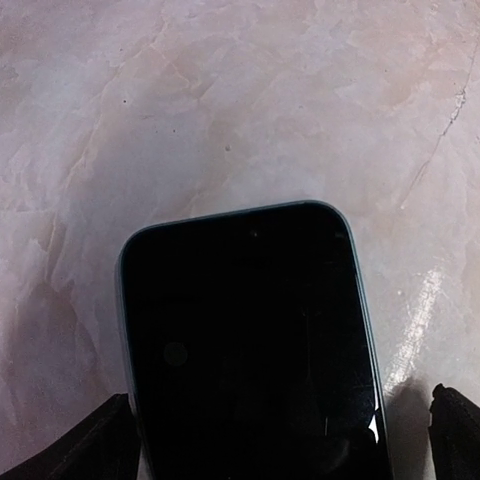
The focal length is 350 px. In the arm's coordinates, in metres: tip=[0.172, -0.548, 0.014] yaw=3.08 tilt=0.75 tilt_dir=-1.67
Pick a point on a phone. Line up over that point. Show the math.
Phone: at (248, 340)
Going straight down, the gripper lands at: (283, 415)
Offset right in the image: about -0.010 m
Offset up in the image: about 0.022 m
Image right, in the arm's axes = (cos(yaw), sin(yaw)) = (cos(3.08), sin(3.08)) = (-0.998, 0.062)
Image up, in the arm's axes = (-sin(yaw), cos(yaw)) = (-0.062, -0.998)
Move = offset right * image right + offset up * image up = -0.010 * (-0.998, 0.062) + 0.022 * (-0.062, -0.998) = (0.009, -0.023) m
Goal = tip + move = (0.172, -0.548) + (0.009, -0.023) = (0.181, -0.571) m
Distance to move = sqrt(0.009^2 + (-0.023)^2) = 0.025 m
Lined up before the move (within 0.02 m)? 0.025 >= 0.02, so no
